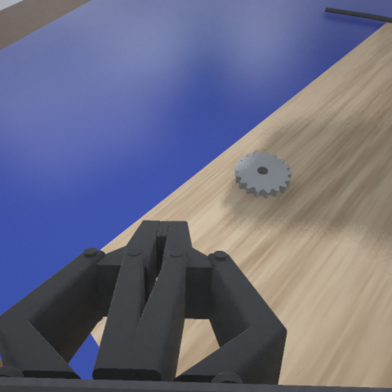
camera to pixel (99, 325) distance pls Pixel (99, 325) sits about 14.4 cm away.
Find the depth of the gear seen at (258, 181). Depth: 19.7 cm.
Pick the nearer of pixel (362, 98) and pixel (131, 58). Pretty sure it's pixel (362, 98).
